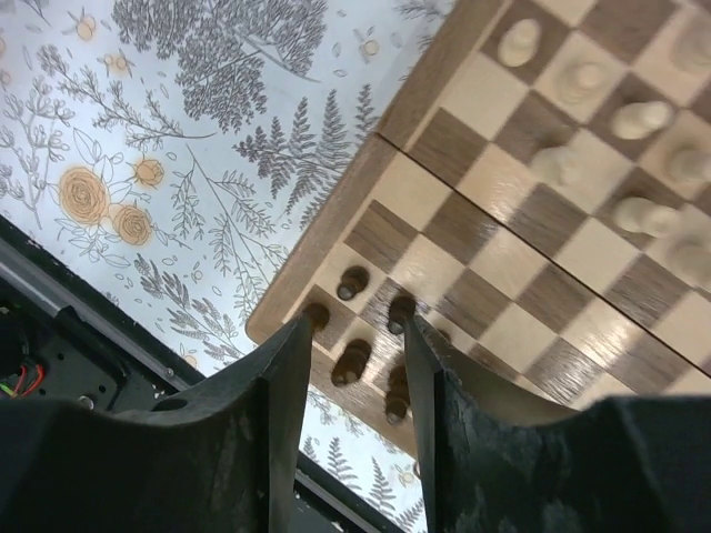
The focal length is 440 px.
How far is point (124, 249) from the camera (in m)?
0.30
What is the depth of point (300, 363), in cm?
12.3
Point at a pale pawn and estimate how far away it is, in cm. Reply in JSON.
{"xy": [636, 215], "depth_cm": 19.7}
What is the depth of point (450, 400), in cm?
7.8
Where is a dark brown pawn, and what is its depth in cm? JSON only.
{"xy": [349, 369], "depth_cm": 22.5}
